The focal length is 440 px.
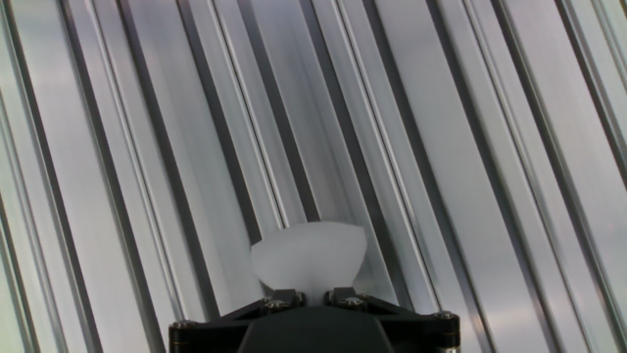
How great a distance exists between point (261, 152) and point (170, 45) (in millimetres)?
97

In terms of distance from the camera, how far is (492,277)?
11.11 inches

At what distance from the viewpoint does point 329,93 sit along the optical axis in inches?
11.68

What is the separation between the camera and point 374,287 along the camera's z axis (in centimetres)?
28.5

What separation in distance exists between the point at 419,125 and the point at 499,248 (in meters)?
0.09

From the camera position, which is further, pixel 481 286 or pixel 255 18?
pixel 255 18

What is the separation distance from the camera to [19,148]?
305 mm

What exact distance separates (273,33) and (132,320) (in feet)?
0.70

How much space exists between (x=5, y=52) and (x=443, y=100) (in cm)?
30.5

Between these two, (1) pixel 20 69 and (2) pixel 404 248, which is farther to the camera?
(1) pixel 20 69

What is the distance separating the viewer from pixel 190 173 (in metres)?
0.30

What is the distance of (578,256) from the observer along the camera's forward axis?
28.0 cm

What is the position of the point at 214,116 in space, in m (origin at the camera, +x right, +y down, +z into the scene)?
(-0.070, -0.045, 0.300)

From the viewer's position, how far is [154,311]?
291mm

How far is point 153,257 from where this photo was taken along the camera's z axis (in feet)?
0.96

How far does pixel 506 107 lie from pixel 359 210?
0.12 m

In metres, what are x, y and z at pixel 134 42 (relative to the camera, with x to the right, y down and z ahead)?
(-0.126, -0.097, 0.306)

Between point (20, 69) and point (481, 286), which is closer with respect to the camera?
point (481, 286)

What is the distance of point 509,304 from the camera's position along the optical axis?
28.0cm

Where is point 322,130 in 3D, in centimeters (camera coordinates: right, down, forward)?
(0.4, -3.5, 29.5)

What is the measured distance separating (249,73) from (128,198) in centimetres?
11.7
